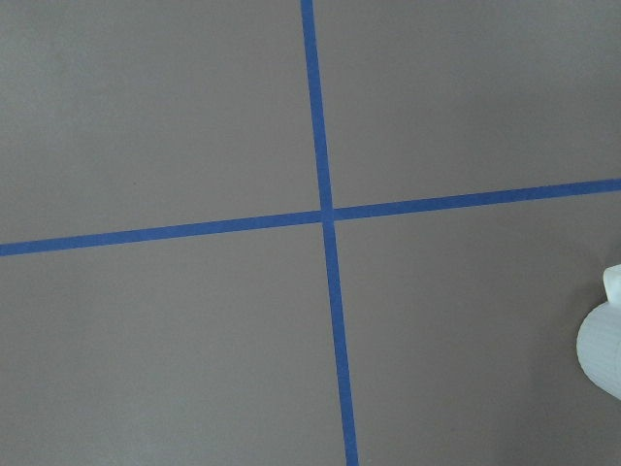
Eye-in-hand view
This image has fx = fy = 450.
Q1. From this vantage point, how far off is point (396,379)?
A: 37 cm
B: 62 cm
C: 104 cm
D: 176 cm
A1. A

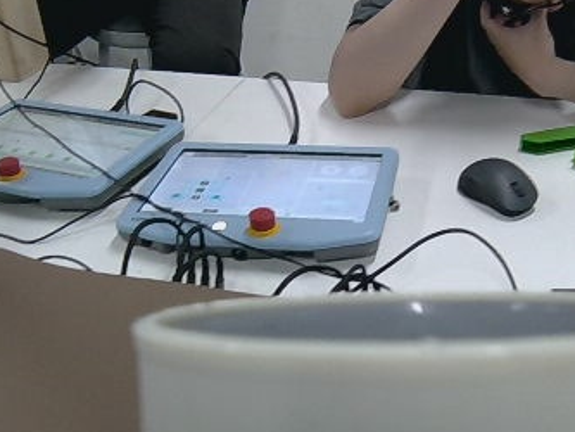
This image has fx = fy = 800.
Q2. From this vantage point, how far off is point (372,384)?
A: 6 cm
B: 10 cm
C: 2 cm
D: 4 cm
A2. B

